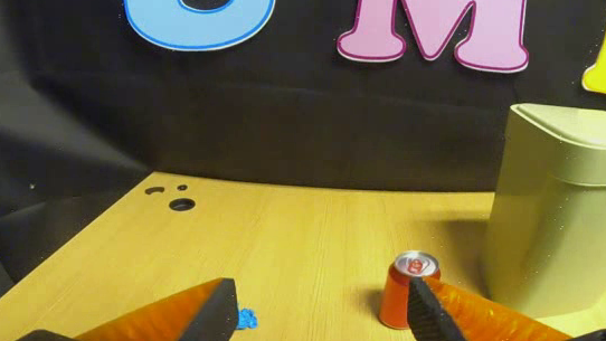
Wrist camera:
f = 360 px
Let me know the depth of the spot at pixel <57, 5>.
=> about 21.2 inches
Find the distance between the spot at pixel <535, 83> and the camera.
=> about 21.7 inches
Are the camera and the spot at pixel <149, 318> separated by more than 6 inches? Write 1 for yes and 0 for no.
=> 0
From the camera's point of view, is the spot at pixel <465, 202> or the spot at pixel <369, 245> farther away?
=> the spot at pixel <465, 202>
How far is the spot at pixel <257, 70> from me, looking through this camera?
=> about 24.1 inches
